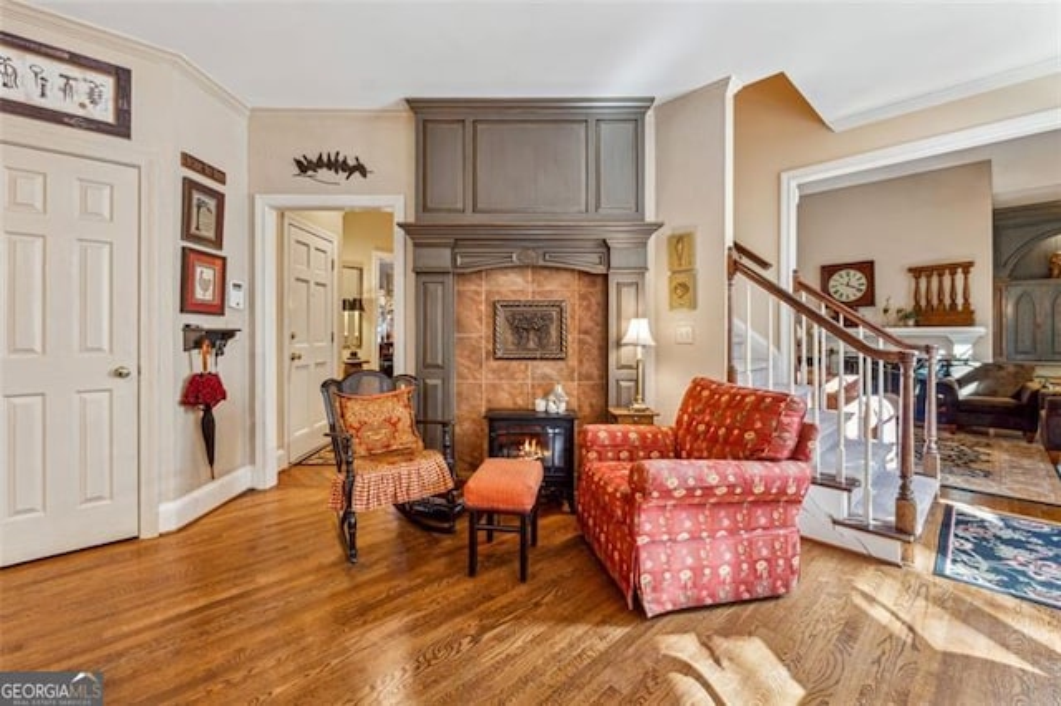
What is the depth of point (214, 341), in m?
3.092
